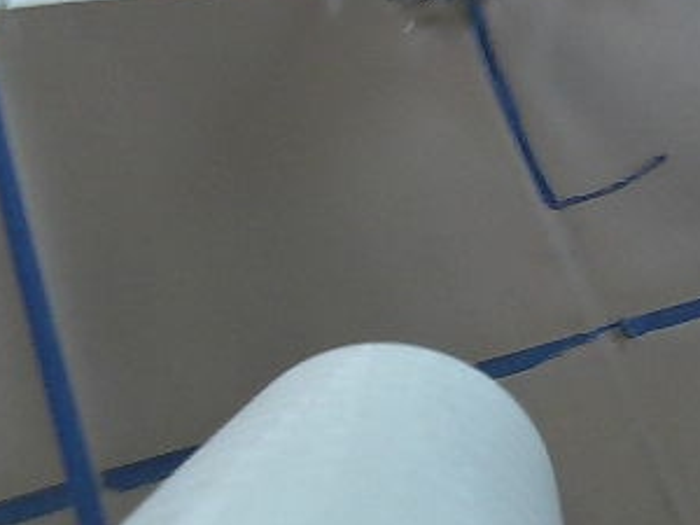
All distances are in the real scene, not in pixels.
Q1. distance from point (73,288) to point (276,201)? A rough figure will do.
A1. 99 millimeters

Q2. Where along the depth axis is point (73,288), counting from the camera? A rough figure will do.
A2. 477 millimeters

Q3. Tell me the distance from the camera to point (379,3). A rough figure will do.
A3. 583 millimeters

